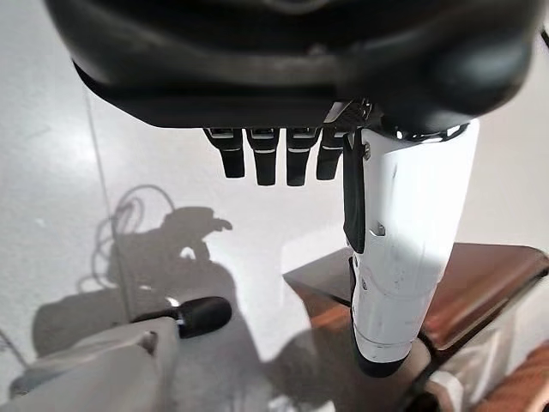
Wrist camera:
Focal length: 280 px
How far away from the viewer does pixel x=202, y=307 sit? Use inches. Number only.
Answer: 20.5
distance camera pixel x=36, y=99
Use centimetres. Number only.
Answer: 53.2
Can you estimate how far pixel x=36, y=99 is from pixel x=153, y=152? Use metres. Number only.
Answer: 0.232
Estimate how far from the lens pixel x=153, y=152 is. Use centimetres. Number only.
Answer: 58.2
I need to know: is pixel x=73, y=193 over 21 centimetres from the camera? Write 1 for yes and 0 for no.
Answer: 1
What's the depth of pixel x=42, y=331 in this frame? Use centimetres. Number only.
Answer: 46.1
